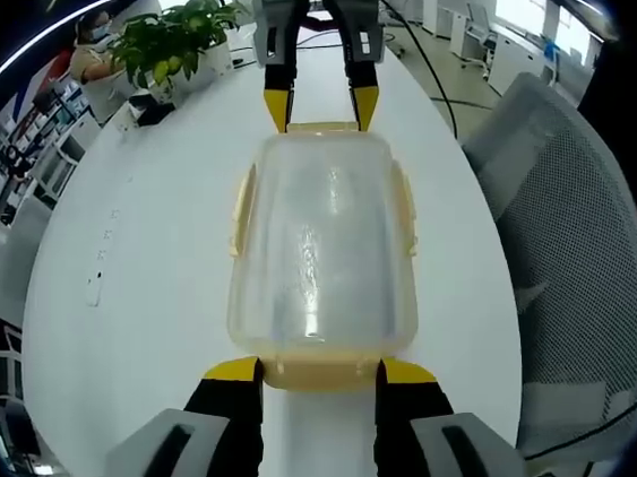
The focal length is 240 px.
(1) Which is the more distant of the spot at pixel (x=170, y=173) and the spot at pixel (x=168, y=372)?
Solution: spot at pixel (x=170, y=173)
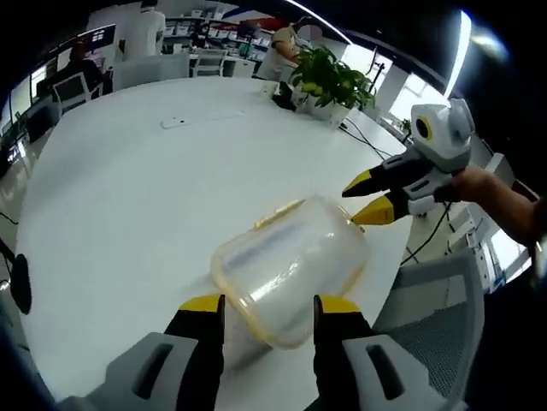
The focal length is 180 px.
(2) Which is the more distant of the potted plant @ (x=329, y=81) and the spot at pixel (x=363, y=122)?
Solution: spot at pixel (x=363, y=122)
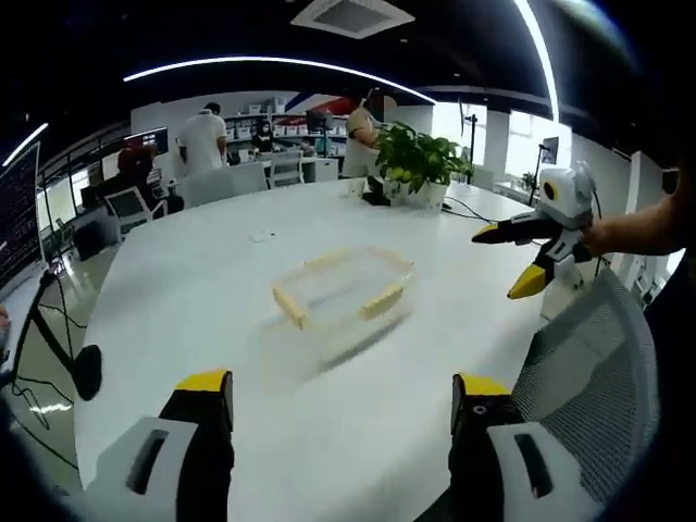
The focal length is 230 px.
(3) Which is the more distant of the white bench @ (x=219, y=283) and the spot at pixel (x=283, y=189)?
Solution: spot at pixel (x=283, y=189)
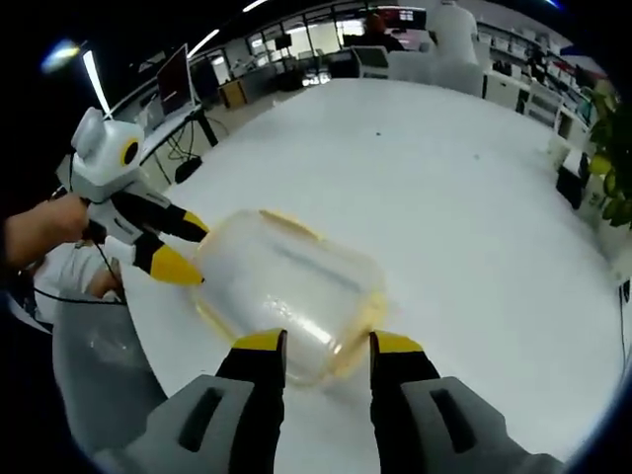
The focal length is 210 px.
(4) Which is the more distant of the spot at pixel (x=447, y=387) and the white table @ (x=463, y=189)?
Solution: white table @ (x=463, y=189)
